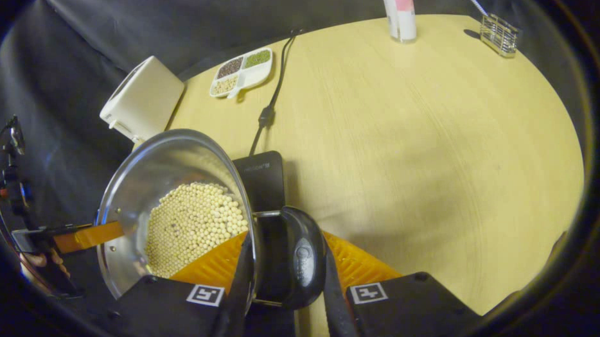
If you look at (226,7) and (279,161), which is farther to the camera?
(226,7)

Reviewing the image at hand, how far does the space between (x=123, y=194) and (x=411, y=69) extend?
1.748 feet

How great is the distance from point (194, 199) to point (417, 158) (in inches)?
11.59

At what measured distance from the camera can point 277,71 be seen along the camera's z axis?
0.405 metres

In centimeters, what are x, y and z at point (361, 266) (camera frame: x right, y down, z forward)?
(3.5, 6.2, 9.9)

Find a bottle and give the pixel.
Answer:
(398, 8)

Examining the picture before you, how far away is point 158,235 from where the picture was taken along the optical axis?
0.225 m

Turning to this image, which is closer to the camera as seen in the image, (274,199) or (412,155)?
(274,199)

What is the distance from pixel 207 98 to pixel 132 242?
40.2cm

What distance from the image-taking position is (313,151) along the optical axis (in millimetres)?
295

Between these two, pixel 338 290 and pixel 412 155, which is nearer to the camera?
pixel 338 290

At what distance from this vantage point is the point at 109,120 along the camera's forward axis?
0.987 ft

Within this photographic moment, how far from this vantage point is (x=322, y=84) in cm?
34.8

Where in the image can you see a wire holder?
[497,34]

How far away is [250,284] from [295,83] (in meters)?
0.378

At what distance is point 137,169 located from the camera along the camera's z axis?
221mm

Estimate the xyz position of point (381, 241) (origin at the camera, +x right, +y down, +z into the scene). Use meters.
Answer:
(0.095, 0.097, 0.215)

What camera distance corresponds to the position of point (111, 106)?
0.912 ft

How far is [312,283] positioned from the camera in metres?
0.102
